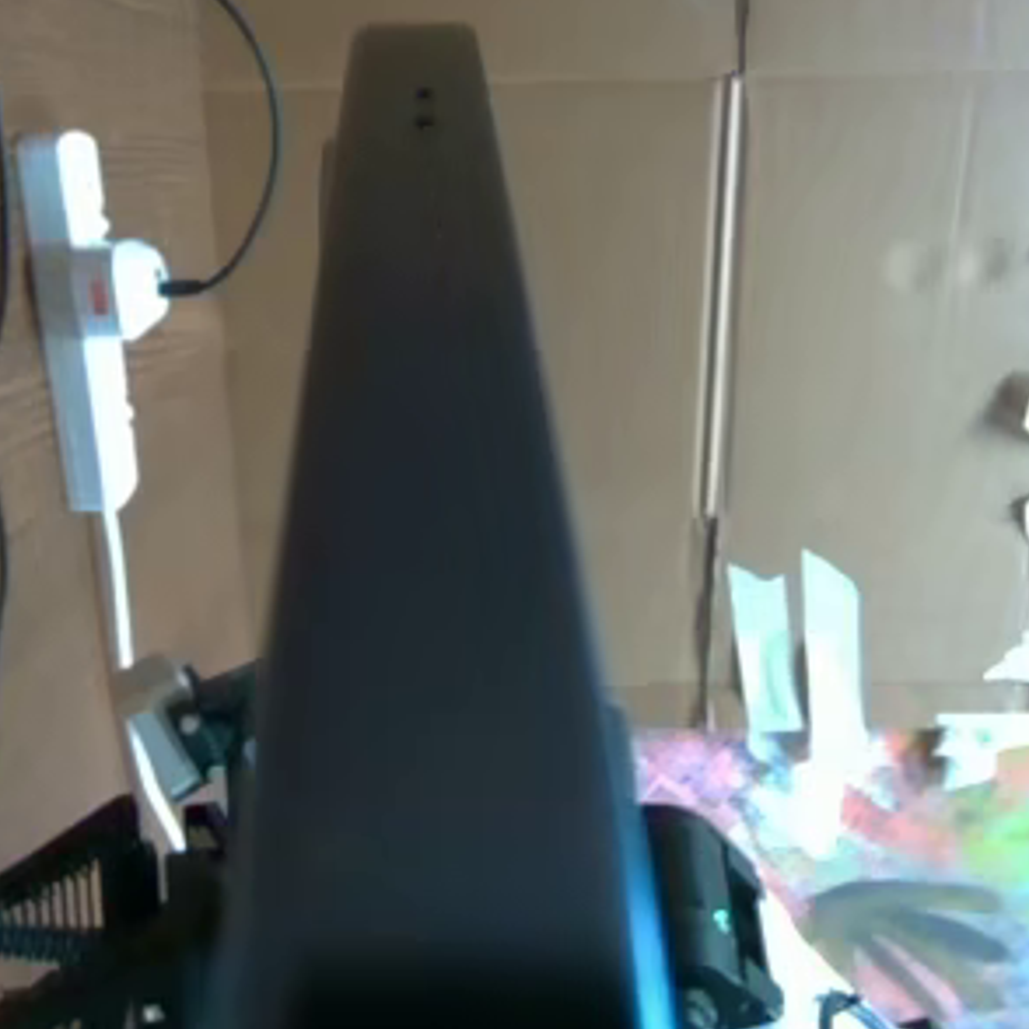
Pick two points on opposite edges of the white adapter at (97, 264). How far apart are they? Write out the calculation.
True span ≈ 20.3 cm
Opposite edges: (80, 134), (128, 498)
Span in the image = √((128 − 80)² + (498 − 134)²) = 367 px
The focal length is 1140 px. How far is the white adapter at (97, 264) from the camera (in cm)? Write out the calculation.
Depth = focal length × true span / span in the image = 1140 × 20.3 / 367 = 63.1 cm
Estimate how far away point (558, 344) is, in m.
1.01
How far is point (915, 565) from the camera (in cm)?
105.8
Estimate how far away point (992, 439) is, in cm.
101.4
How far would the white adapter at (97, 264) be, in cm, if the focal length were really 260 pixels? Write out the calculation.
Depth = focal length × true span / span in the image = 260 × 20.3 / 367 = 14.4 cm
